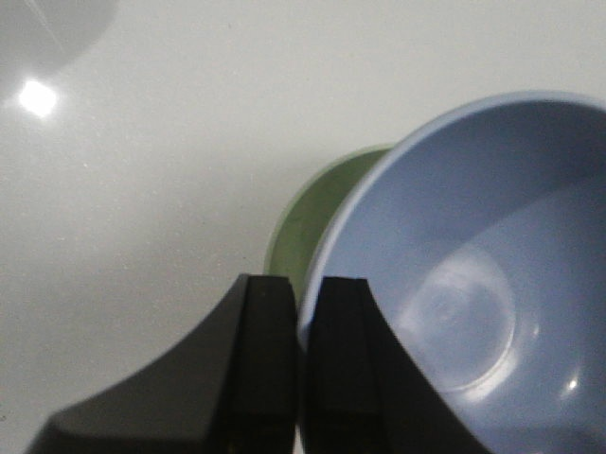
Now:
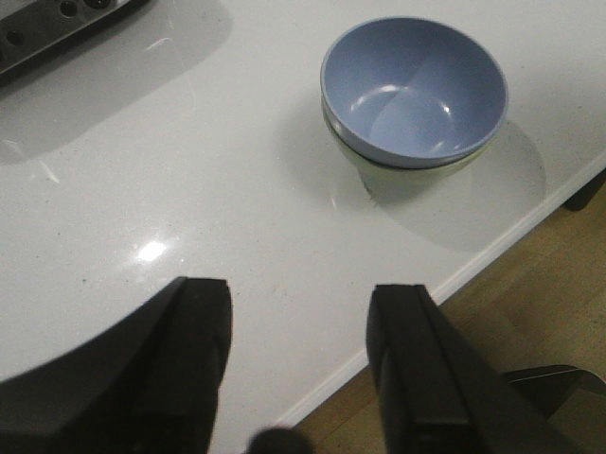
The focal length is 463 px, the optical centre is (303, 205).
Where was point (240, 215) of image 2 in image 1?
hidden
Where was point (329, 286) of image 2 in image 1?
out of view
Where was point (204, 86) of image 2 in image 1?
[67, 136]
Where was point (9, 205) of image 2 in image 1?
out of view
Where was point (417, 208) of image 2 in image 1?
hidden
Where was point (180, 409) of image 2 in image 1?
on the gripper
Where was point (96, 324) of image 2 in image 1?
out of view
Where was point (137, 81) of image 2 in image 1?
out of view
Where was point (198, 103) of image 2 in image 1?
[55, 171]
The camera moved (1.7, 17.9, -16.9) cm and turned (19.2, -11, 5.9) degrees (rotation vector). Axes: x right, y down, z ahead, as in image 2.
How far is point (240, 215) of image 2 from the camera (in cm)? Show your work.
Match in image 1: hidden, so can't triangulate
Depth by eye ≈ 37.9 cm
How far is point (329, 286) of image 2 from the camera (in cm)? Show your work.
Match in image 1: out of view, so can't triangulate
Depth by eye ≈ 34.4 cm
